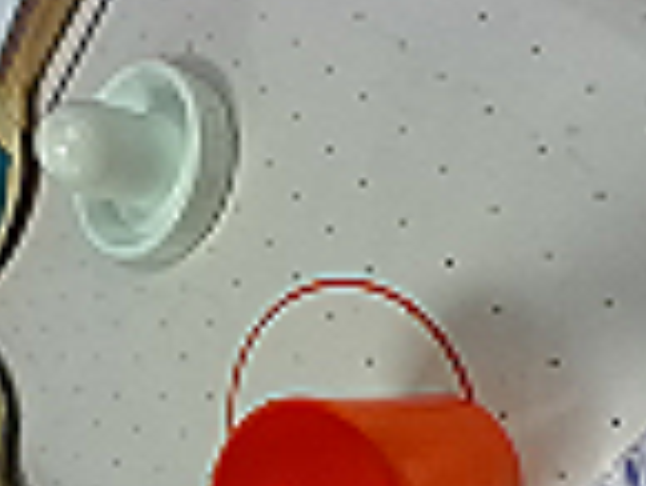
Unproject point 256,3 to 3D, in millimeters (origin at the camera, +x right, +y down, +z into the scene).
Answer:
(-31, -117, 302)

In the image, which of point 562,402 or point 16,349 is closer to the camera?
point 562,402

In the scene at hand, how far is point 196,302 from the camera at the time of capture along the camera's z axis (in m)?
0.310

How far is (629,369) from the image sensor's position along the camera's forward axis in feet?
0.579

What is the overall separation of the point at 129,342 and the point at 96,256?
60 millimetres

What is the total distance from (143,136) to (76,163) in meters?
0.032

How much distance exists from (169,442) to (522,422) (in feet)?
0.622

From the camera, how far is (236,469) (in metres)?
0.176

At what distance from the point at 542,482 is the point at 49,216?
34.2cm

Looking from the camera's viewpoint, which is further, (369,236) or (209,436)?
(209,436)

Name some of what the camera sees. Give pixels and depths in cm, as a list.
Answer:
- pale green air-hockey pusher (143,156): 29.8 cm
- perforated white tabletop (636,163): 18.2 cm

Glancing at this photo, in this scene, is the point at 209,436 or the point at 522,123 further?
the point at 209,436

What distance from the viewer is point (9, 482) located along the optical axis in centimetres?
40.5

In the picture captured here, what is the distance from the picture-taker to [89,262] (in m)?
0.374

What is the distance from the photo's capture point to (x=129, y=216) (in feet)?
1.100

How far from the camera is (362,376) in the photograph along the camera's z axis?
0.791 ft

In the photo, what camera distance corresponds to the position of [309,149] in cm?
27.1

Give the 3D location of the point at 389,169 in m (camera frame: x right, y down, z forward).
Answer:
(0.027, -0.030, 0.242)
